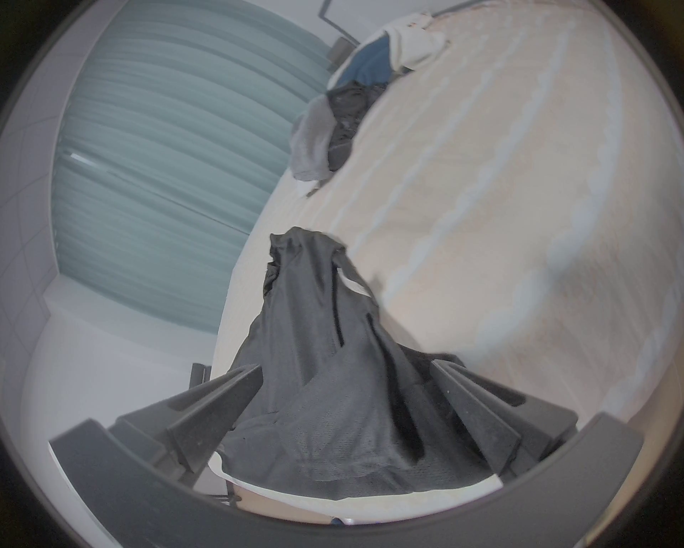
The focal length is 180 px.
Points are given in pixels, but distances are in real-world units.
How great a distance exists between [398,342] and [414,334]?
1.4cm

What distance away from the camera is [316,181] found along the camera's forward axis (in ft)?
1.127

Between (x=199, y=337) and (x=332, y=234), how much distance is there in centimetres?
275.5

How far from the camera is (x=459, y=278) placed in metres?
0.107

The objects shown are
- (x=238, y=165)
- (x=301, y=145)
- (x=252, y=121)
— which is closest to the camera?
(x=301, y=145)

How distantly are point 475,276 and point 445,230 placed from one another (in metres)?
0.044

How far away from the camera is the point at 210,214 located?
4.549ft

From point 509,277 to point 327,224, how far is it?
0.244 metres

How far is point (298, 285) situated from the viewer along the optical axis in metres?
0.270

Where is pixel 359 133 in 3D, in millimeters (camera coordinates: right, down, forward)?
(36, -292, 326)

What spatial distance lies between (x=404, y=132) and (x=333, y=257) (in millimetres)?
198

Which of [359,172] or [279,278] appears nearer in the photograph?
[359,172]

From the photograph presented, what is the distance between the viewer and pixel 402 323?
0.425 feet

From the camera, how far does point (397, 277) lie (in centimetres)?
14.8

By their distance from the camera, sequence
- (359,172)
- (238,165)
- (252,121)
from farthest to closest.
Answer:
(238,165) > (252,121) > (359,172)

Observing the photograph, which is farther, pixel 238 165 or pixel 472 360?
pixel 238 165

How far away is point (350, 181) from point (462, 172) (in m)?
0.181

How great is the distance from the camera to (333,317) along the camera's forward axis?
0.612ft

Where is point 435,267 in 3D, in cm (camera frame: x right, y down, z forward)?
(6.7, -0.5, 12.4)

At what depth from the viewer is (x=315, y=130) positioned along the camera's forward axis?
0.301 m

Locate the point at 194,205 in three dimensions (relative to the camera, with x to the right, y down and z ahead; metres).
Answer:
(-1.288, -0.599, 1.290)

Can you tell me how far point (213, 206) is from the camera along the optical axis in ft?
4.445
